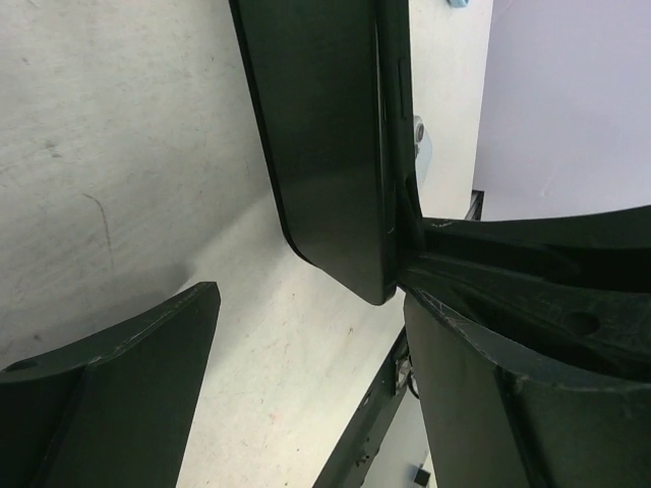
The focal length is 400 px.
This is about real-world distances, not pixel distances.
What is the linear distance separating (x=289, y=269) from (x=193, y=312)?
0.332ft

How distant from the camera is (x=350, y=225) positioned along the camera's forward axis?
165 millimetres

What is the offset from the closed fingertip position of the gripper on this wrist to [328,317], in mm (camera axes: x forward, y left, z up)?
(131, -8, -31)

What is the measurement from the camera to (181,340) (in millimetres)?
115

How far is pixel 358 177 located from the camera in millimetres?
147

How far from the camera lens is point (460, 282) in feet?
0.465

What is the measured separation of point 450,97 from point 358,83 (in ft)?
1.108

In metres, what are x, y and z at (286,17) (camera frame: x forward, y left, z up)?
(0.134, 0.013, 0.078)

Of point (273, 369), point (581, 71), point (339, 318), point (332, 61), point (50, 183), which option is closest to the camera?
point (50, 183)

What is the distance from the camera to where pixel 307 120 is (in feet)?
0.501

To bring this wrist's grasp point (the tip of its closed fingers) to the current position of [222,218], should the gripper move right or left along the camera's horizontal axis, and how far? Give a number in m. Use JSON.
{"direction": "left", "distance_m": 0.038}

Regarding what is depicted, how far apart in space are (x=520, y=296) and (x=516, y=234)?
0.089ft

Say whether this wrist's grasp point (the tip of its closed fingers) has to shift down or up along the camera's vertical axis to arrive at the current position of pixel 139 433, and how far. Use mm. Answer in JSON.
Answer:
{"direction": "down", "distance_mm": 25}

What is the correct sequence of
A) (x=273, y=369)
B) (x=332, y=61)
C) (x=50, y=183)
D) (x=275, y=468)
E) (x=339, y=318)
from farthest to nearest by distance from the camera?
(x=339, y=318) > (x=275, y=468) > (x=273, y=369) > (x=332, y=61) > (x=50, y=183)

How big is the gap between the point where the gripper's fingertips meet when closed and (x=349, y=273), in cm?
3.7

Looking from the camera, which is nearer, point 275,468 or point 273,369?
point 273,369

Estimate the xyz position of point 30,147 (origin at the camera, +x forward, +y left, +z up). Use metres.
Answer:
(0.102, 0.076, 0.026)

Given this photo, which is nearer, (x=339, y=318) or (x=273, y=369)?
(x=273, y=369)

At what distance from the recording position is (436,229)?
15.7 centimetres

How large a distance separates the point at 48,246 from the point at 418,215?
0.404 feet

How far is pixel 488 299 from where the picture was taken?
0.435 feet

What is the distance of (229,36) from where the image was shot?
15.0cm

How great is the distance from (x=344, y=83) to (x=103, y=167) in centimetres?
8.0

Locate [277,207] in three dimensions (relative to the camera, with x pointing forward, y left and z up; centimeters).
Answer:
(20.1, 2.3, 2.0)

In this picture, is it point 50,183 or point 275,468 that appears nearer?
point 50,183

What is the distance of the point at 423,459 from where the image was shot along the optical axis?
84.4cm

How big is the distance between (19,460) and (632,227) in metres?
0.165
